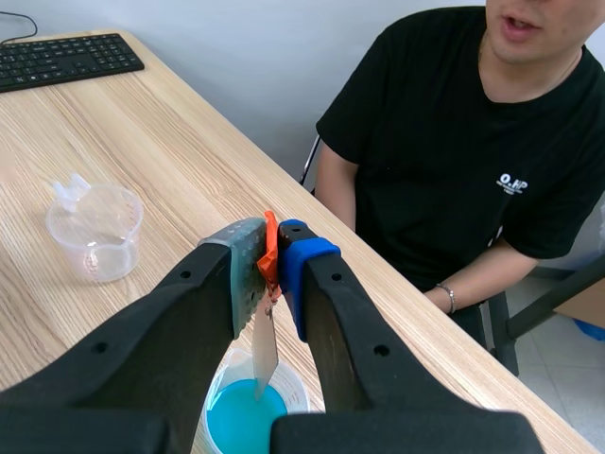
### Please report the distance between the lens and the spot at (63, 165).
53.1 centimetres, roughly.

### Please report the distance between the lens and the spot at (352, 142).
69.6 centimetres, roughly.

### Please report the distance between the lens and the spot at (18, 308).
39.7 centimetres, roughly.

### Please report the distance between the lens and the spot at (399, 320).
51.1 centimetres, roughly.

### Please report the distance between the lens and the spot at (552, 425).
46.8 centimetres, roughly.

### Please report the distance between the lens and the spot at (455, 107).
59.1 centimetres, roughly.

